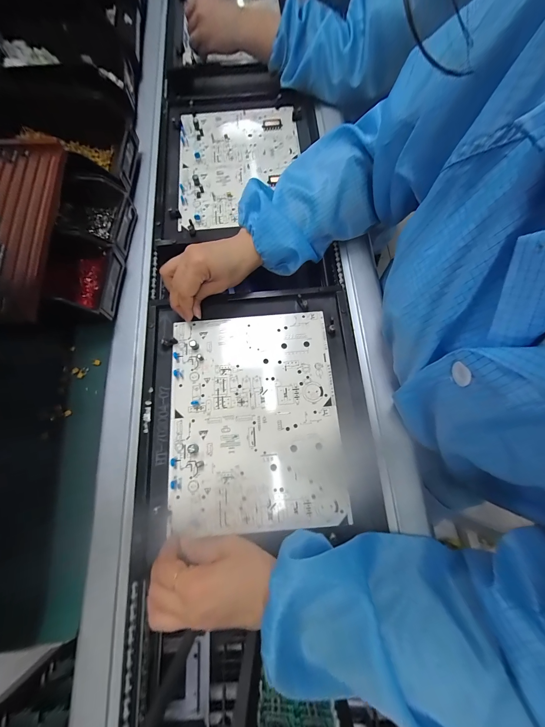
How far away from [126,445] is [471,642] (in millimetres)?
370

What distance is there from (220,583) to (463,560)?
236 millimetres

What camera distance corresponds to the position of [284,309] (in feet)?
1.225

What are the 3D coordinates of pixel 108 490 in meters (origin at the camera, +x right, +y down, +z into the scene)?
(-0.197, 0.152, 0.320)

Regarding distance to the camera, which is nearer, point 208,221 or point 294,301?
point 294,301

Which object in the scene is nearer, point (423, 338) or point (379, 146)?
point (423, 338)

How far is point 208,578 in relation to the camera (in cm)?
23.0

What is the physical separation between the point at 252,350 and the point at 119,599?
0.306m

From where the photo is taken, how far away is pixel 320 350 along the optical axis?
0.355 m

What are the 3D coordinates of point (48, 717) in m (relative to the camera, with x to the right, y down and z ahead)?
(-0.388, 0.613, 0.460)

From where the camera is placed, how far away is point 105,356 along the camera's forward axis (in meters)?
0.355

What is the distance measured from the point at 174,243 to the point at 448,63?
1.140 feet

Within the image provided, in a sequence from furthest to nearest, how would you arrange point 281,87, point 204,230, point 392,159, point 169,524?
1. point 281,87
2. point 204,230
3. point 169,524
4. point 392,159

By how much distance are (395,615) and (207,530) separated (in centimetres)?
19.1

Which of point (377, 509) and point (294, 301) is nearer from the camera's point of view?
point (377, 509)

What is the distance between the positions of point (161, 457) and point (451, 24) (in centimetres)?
48.9

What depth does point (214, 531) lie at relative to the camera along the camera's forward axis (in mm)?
298

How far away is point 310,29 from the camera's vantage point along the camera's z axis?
419 mm

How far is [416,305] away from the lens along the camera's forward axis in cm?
24.3

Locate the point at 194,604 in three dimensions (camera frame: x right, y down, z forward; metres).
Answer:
(-0.066, 0.203, 0.225)

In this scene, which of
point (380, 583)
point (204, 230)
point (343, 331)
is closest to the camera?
point (380, 583)

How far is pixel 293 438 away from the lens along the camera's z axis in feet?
1.062

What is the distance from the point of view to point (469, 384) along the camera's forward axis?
0.677 feet
